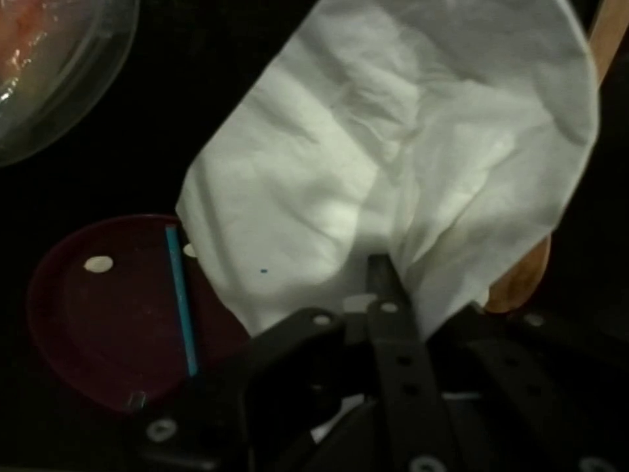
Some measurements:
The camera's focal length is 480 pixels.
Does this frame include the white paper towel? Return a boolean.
True
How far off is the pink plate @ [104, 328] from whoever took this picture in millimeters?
360
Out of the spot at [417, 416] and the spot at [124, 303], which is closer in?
spot at [417, 416]
